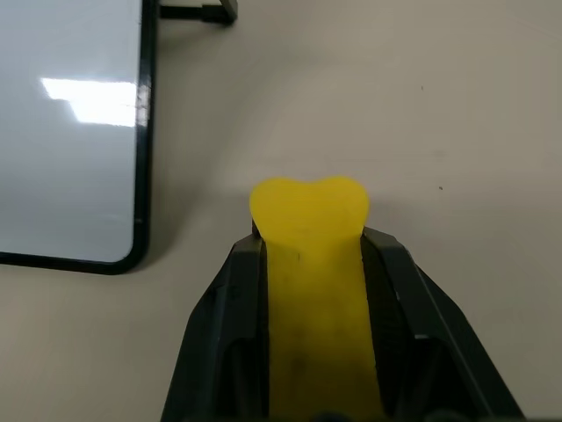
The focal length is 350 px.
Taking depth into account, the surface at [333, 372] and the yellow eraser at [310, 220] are four centimetres apart.
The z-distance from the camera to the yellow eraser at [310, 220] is nine centimetres.
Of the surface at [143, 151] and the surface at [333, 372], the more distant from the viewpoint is the surface at [143, 151].
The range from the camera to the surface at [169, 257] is thirteen centimetres.
